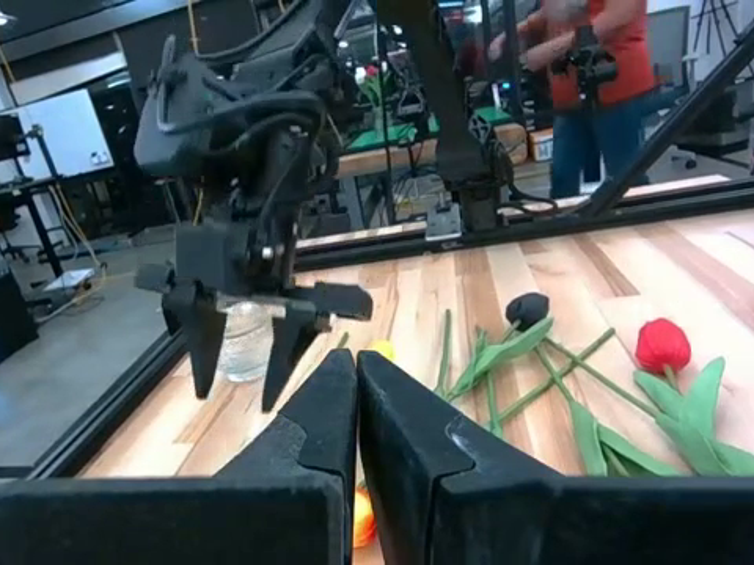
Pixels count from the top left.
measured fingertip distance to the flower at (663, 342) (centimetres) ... 36
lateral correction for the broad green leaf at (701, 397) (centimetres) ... right by 24
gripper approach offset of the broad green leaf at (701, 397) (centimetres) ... 18
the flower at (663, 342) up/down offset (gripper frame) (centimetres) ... down by 11
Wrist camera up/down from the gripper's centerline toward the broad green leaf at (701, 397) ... down
